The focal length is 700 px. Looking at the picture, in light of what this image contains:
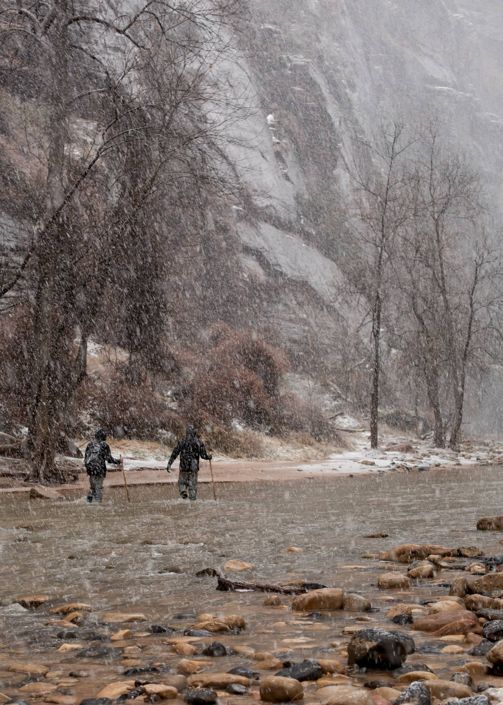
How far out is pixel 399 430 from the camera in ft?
137

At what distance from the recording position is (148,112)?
56.2ft

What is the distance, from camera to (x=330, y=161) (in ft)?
184

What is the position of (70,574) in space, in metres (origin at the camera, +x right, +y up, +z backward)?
(-1.76, -2.15, -6.77)

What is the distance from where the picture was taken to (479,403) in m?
44.3

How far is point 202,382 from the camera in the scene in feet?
92.5

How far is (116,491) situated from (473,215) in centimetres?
3371

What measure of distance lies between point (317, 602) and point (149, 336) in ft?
50.2

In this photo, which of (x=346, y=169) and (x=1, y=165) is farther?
(x=346, y=169)

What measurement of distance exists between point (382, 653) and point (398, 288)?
33878 mm

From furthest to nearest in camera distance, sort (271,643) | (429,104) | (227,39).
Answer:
1. (429,104)
2. (227,39)
3. (271,643)

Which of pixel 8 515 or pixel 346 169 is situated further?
pixel 346 169

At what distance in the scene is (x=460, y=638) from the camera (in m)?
4.05

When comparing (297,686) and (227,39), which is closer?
(297,686)

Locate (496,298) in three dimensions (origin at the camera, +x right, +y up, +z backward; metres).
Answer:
(12.38, 2.73, -35.28)

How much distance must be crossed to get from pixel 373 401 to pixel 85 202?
16548 millimetres

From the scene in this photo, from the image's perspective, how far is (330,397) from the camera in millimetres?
40656

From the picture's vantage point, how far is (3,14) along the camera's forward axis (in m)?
18.0

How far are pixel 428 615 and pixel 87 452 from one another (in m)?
10.5

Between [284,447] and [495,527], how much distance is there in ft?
64.4

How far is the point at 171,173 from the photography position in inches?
733

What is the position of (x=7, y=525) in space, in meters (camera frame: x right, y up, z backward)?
(-3.73, -2.65, -10.68)

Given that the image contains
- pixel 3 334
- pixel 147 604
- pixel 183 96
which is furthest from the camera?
pixel 3 334
